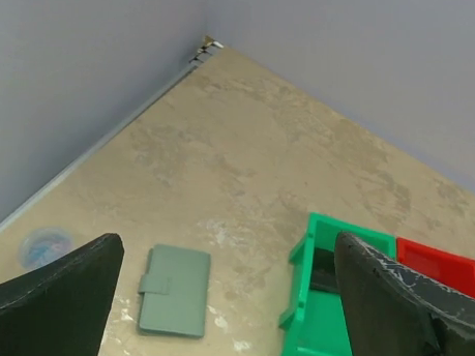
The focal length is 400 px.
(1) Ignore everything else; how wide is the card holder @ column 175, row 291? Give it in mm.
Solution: ~83 mm.
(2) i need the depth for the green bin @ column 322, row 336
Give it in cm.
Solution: ~51.0 cm.
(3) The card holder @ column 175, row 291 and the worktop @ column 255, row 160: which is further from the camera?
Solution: The worktop.
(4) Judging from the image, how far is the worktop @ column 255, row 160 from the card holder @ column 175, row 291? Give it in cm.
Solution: ~24.9 cm.
